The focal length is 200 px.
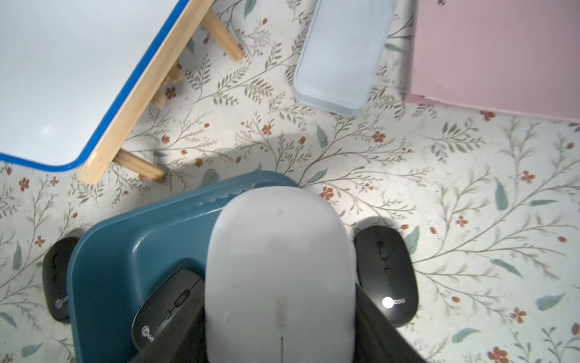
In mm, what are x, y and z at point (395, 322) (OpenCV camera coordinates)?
(114, 134, 202)

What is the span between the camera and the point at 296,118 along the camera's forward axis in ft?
0.868

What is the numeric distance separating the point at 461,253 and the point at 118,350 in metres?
0.384

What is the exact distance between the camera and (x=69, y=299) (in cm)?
19.4

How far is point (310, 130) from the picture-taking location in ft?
0.856

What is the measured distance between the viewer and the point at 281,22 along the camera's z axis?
281 mm

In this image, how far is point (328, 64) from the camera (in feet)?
0.778

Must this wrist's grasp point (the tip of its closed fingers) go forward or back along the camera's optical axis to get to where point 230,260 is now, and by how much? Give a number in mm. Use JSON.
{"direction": "back", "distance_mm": 21}

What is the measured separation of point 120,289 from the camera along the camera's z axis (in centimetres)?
23.4

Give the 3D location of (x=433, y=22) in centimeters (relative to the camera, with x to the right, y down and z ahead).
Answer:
(18.1, -17.1, 24.1)

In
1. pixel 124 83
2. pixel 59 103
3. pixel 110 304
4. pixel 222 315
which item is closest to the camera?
pixel 222 315

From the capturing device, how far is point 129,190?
0.904 ft

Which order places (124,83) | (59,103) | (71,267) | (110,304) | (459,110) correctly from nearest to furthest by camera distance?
1. (59,103)
2. (124,83)
3. (71,267)
4. (110,304)
5. (459,110)

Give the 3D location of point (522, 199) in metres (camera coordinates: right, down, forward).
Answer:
(0.273, 0.023, 0.230)

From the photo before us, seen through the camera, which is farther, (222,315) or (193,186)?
(193,186)

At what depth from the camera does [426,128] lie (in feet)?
0.813

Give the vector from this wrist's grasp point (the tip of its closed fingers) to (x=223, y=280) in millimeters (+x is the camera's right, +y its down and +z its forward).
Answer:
(-21, -17, -23)

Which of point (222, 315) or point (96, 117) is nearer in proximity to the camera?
point (222, 315)

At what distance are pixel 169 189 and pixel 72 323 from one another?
5.77 inches

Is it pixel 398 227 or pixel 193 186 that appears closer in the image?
pixel 398 227

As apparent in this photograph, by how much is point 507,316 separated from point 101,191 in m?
0.509

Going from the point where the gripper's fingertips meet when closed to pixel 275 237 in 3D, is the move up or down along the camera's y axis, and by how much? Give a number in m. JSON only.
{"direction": "up", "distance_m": 0.030}

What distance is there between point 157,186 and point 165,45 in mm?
163

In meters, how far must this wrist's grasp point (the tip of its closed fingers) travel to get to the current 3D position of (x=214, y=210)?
0.180

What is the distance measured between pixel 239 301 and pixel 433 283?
0.256 m

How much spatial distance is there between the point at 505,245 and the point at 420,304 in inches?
4.42

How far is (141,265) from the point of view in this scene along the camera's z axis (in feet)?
0.844
